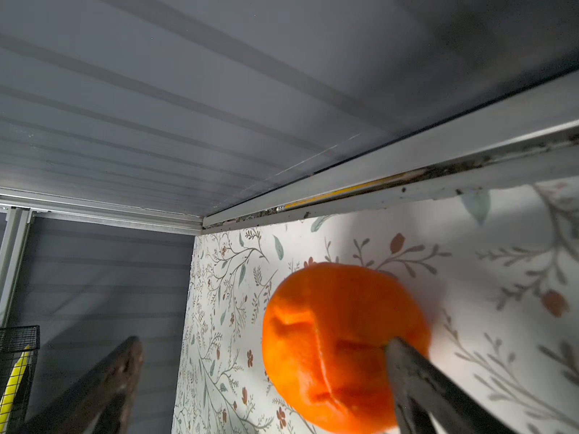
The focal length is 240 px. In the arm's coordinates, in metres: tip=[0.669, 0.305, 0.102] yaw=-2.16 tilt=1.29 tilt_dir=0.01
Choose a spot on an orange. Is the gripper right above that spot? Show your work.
Orange: pixel (339, 309)
Spot straight below the gripper: (299, 349)
Gap right in the picture ≈ 0.014 m
Gap up in the picture ≈ 0.014 m
Picture right, in the arm's axes = (cos(yaw), sin(yaw)) = (cos(-2.16), sin(-2.16)) = (-0.556, -0.831)
Picture up, in the arm's axes = (-sin(yaw), cos(yaw)) = (0.831, -0.556)
Move = gap right * picture right + gap up * picture up = 0.014 * (-0.556, -0.831) + 0.014 * (0.831, -0.556) = (0.004, -0.019) m
New position = tip + move = (0.669, 0.305) + (0.004, -0.019) = (0.673, 0.286) m
Distance to move = sqrt(0.004^2 + (-0.019)^2) = 0.019 m
Lined up (within 0.02 m)? 0.019 < 0.02, so yes
